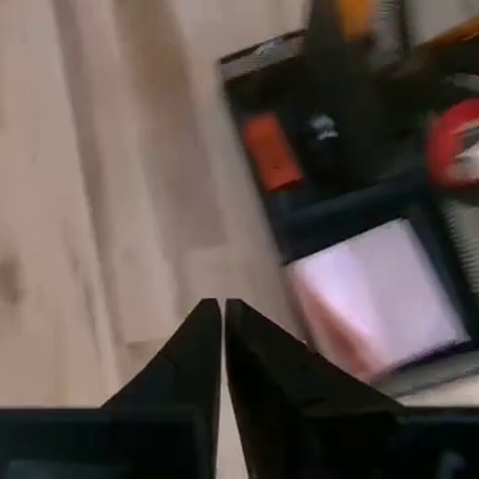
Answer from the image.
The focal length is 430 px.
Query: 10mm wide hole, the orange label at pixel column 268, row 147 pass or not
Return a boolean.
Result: False
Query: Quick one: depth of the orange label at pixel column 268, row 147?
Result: Roughly 270mm from the viewpoint.
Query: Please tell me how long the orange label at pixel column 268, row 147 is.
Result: Maybe 47mm.
